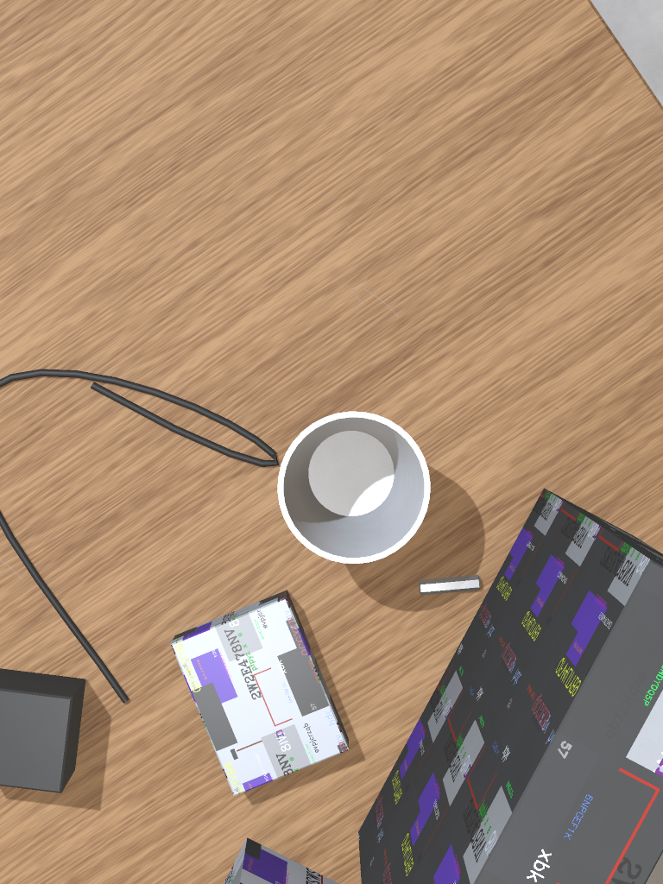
- Can you tell how far the cup at x=354, y=487 is from the camera?
- Approximately 95.5 cm.
- What distance separates the box at x=260, y=692 from the cup at x=354, y=487?
- Approximately 12.4 cm.
- For the log: distance between the spot at x=13, y=393 and the spot at x=500, y=771?
- Approximately 38.7 cm.
- Which is farther away in this picture, the spot at x=308, y=772 or the spot at x=500, y=771?
- The spot at x=308, y=772.
- Find the depth of the box at x=260, y=692.
- Approximately 93.6 cm.
